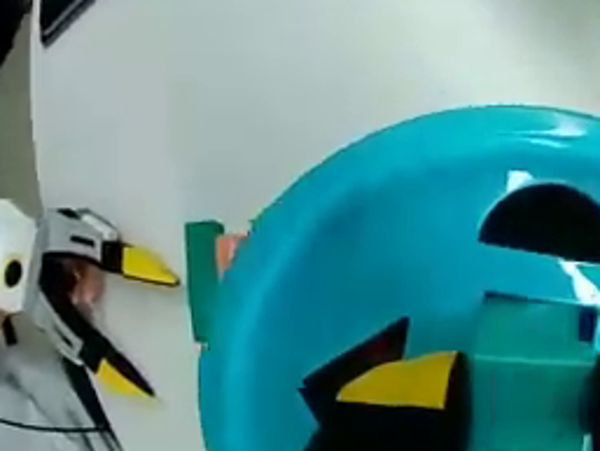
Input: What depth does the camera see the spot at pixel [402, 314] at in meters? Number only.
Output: 0.138
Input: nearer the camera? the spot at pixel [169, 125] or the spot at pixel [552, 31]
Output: spot at pixel [552, 31]
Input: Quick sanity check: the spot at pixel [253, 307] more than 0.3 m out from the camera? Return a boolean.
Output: False
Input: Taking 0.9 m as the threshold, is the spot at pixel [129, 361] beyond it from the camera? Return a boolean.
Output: False
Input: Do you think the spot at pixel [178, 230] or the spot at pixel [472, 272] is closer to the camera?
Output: spot at pixel [472, 272]
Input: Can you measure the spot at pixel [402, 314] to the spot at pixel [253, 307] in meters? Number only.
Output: 0.046
